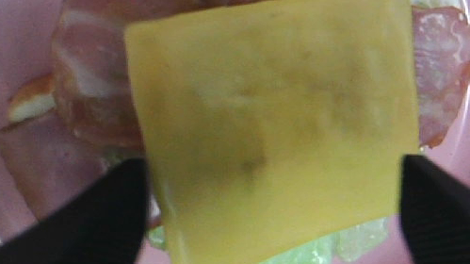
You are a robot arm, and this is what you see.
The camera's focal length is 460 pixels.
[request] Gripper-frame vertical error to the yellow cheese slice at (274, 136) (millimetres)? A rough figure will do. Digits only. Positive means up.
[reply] +10
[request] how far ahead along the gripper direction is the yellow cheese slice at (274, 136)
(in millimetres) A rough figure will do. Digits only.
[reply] 11
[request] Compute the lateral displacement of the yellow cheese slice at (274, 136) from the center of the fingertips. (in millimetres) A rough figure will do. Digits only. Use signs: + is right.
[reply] +1
